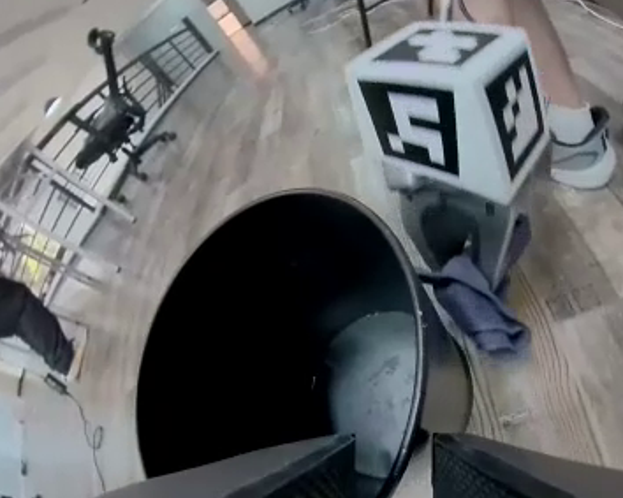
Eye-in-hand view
The point at (x=558, y=83) vs the point at (x=347, y=210): how much deeper into the scene is the first?
Options: 0.8 inches | 6.5 inches | 3.3 inches | 1.7 inches
3.3 inches
Estimate the distance from the camera to the point at (x=247, y=159).
Options: 52.9 inches | 26.5 inches | 18.7 inches | 37.4 inches
37.4 inches
How far back from the lens is the point at (x=585, y=127)?
Options: 18.0 inches | 9.0 inches
9.0 inches
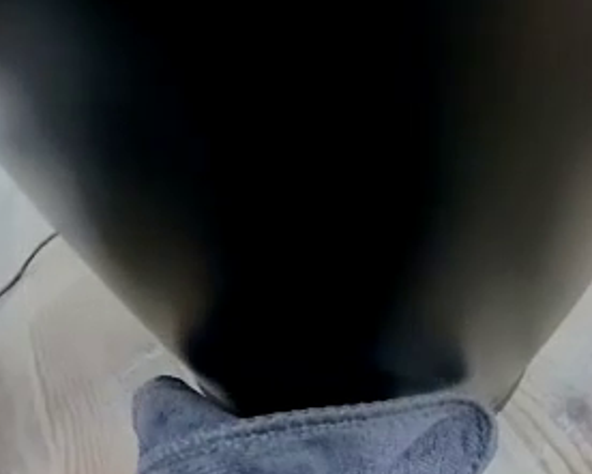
Estimate the distance from the camera to the bunched blue cloth at pixel (x=307, y=457).
Options: 6.0 inches | 2.8 inches | 12.8 inches
2.8 inches
How far back from the lens is the point at (x=89, y=329)?
Options: 3.0 inches | 8.9 inches | 4.3 inches | 6.2 inches
8.9 inches
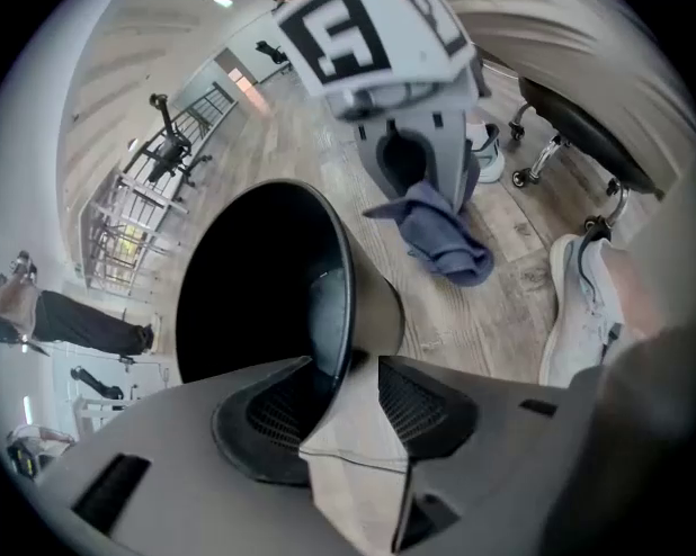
Estimate the distance from the camera to the bin at pixel (x=259, y=286).
Options: 3.7 inches | 7.8 inches
7.8 inches
How far back from the lens is the point at (x=494, y=190)?
Options: 10.9 inches | 1.0 inches | 2.3 inches | 5.0 inches
10.9 inches
